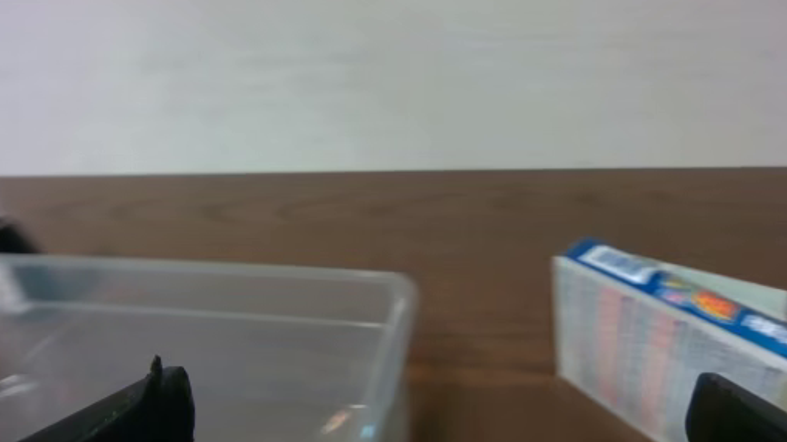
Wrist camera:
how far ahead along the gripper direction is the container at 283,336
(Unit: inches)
6.6in.
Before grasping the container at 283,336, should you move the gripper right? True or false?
False.
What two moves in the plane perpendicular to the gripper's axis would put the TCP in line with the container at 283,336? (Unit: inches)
3.6in left; 4.2in down.
